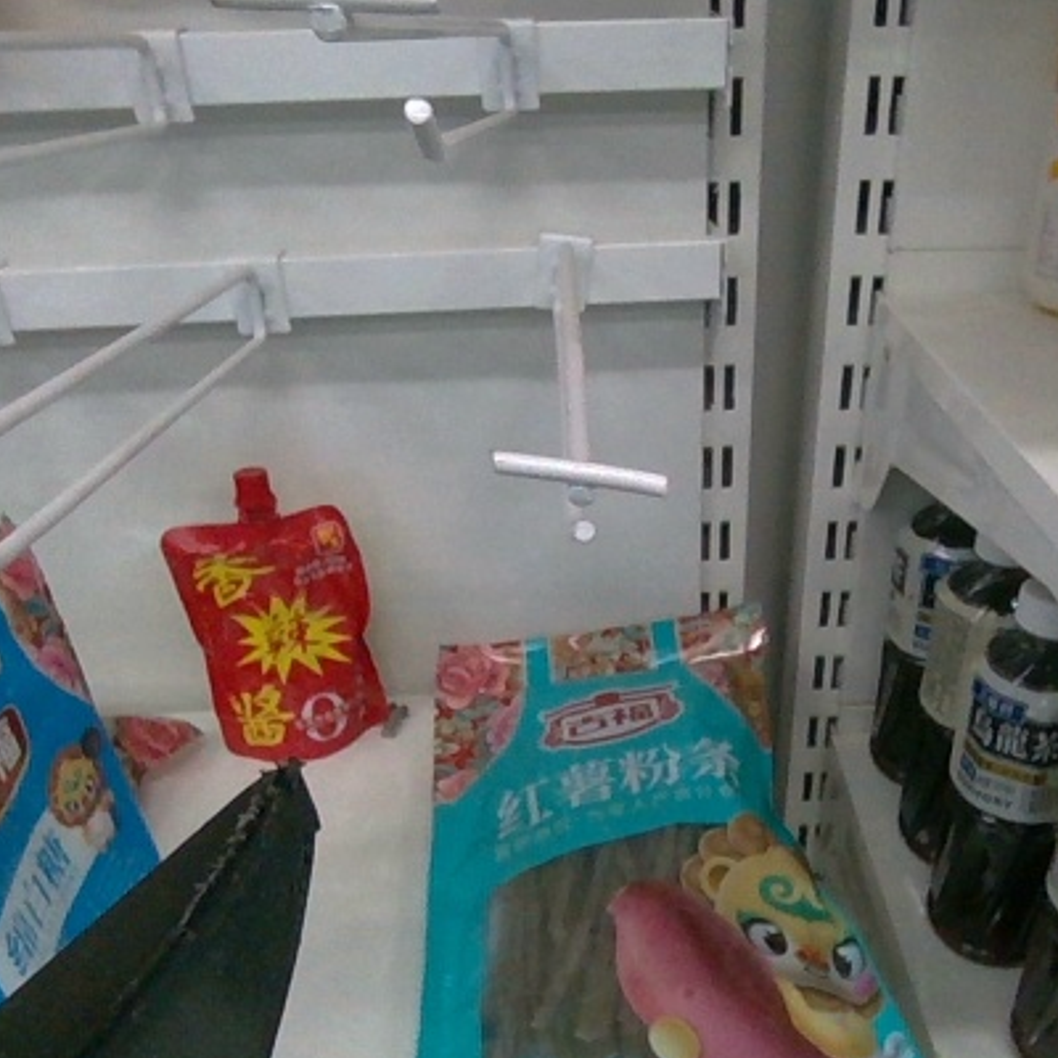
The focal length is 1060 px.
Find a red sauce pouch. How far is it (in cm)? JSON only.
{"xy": [276, 636], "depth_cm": 57.9}
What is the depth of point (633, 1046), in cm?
39.8
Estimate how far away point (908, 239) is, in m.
0.56
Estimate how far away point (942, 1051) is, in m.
0.50
